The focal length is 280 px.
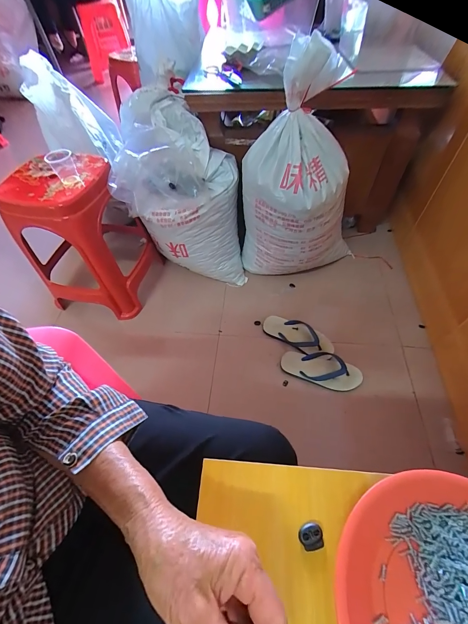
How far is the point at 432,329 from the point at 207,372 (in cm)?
72.6

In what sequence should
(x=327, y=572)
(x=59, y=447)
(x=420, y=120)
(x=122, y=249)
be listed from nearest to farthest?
(x=327, y=572) < (x=59, y=447) < (x=420, y=120) < (x=122, y=249)

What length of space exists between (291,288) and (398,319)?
1.208ft

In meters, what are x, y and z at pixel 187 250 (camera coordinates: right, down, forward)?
(-0.159, -0.207, 0.962)

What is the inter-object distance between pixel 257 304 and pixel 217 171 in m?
0.449

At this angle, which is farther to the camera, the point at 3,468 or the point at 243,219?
the point at 243,219

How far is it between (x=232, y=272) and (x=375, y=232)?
0.629 m

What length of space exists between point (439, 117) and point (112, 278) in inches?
45.27

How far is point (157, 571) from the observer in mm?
199

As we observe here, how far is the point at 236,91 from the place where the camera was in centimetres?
79.3

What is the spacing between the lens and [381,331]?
36.68 inches

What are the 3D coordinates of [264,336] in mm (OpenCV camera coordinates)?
(100, 82, 934)

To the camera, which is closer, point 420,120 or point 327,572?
point 327,572

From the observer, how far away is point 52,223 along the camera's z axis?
0.738 m

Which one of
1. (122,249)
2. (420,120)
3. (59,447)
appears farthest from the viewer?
(122,249)

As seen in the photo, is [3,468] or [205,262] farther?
[205,262]

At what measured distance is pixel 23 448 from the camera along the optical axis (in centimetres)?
31.0

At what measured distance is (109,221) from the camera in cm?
108.2

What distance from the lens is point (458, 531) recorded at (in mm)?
249

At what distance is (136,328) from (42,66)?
0.871 meters

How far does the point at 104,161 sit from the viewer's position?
0.821m

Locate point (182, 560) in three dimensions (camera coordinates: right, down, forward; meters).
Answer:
(-0.037, 0.175, 0.199)

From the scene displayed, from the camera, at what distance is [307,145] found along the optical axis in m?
0.730
